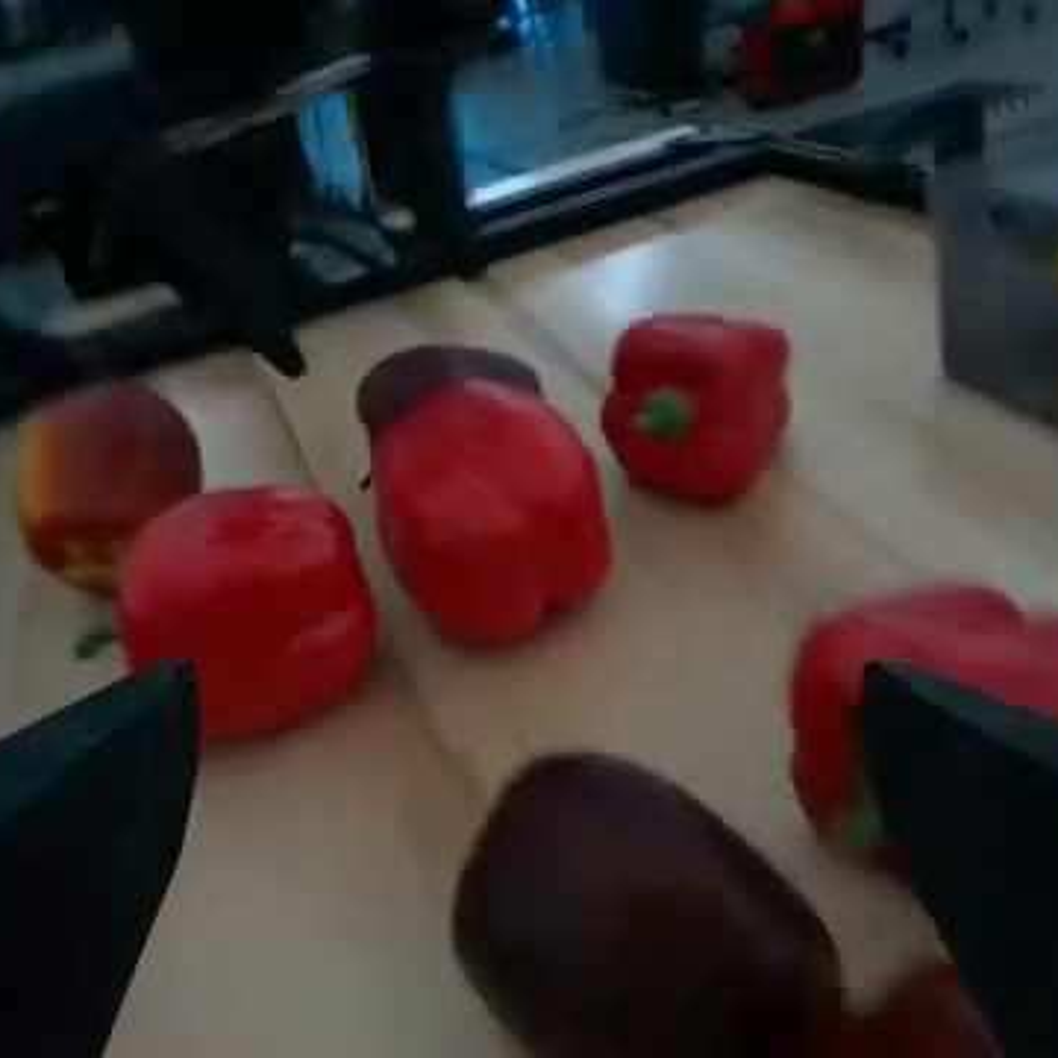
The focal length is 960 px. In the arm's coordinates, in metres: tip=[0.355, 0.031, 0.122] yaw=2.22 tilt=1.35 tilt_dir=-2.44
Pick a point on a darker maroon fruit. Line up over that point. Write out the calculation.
Darker maroon fruit: pixel (639, 941)
Spot straight below the gripper: below the picture
Gap right in the picture ~ 0.005 m
Gap up in the picture ~ 0.024 m
Picture right, in the arm's axes = (cos(yaw), sin(yaw)) = (cos(2.22), sin(2.22)) = (-0.605, 0.797)
Picture up, in the arm's axes = (-sin(yaw), cos(yaw)) = (-0.797, -0.605)
Move = gap right * picture right + gap up * picture up = 0.005 * (-0.605, 0.797) + 0.024 * (-0.797, -0.605) = (-0.022, -0.011) m
Target = tip + move = (0.355, 0.031) + (-0.022, -0.011) = (0.333, 0.020) m
Length of the move = sqrt((-0.022)**2 + (-0.011)**2) = 0.025 m
Already lined up (within 0.02 m)? 0.025 >= 0.02, so no
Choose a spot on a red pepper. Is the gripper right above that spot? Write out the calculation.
Red pepper: pixel (697, 407)
Spot straight below the gripper: below the picture
Gap right in the picture ~ 0.060 m
Gap up in the picture ~ 0.237 m
Picture right, in the arm's axes = (cos(yaw), sin(yaw)) = (cos(2.22), sin(2.22)) = (-0.605, 0.797)
Picture up, in the arm's axes = (-sin(yaw), cos(yaw)) = (-0.797, -0.605)
Move = gap right * picture right + gap up * picture up = 0.060 * (-0.605, 0.797) + 0.237 * (-0.797, -0.605) = (-0.225, -0.096) m
Target = tip + move = (0.355, 0.031) + (-0.225, -0.096) = (0.130, -0.065) m
Length of the move = sqrt((-0.225)**2 + (-0.096)**2) = 0.245 m
Lined up (within 0.02 m)? 0.245 >= 0.02, so no
